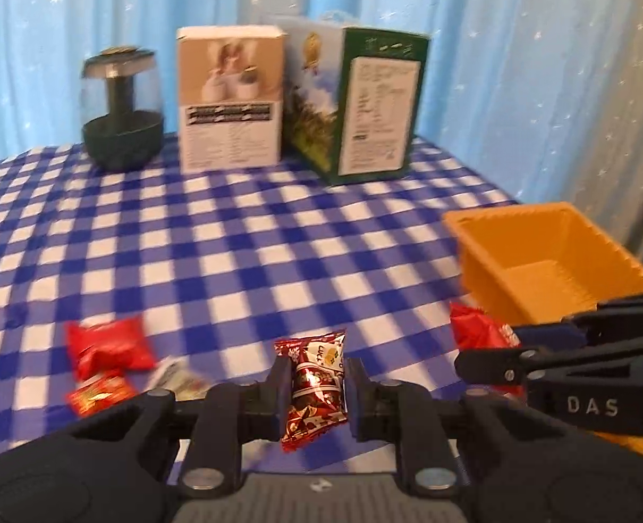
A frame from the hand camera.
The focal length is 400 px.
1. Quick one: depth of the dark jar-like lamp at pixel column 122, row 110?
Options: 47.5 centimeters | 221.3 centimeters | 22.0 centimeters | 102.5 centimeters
47.5 centimeters
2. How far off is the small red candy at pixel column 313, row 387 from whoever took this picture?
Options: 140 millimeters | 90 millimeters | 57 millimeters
140 millimeters
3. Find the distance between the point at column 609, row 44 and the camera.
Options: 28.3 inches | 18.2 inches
28.3 inches
